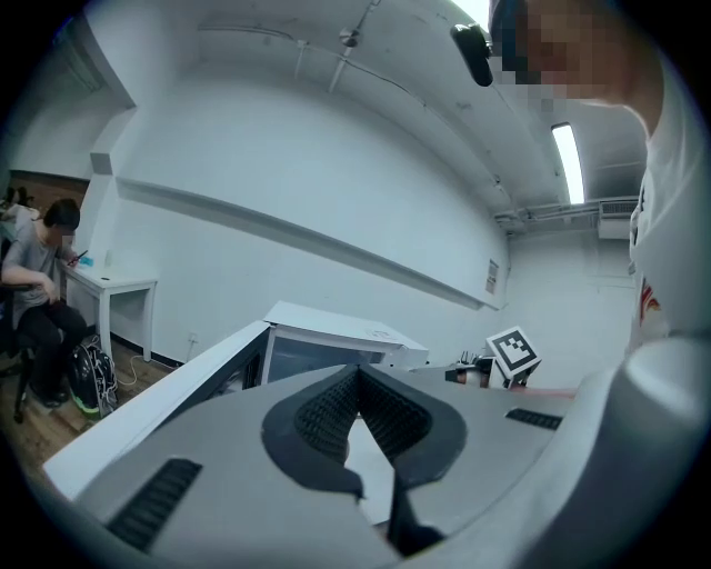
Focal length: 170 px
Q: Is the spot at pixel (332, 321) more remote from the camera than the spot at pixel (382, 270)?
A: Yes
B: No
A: B
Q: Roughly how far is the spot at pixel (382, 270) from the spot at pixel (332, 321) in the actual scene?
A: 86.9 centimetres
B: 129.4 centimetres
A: B
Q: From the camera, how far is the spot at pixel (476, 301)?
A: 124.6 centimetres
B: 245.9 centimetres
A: B
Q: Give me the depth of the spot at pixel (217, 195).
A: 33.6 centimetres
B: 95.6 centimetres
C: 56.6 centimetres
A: B
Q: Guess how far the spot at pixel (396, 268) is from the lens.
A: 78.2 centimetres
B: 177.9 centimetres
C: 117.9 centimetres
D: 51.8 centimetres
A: B
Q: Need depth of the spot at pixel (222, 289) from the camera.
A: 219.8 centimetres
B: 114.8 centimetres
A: B
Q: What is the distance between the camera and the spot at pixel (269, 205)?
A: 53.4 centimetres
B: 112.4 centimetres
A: B
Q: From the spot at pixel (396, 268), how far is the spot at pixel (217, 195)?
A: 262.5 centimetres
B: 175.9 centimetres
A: B
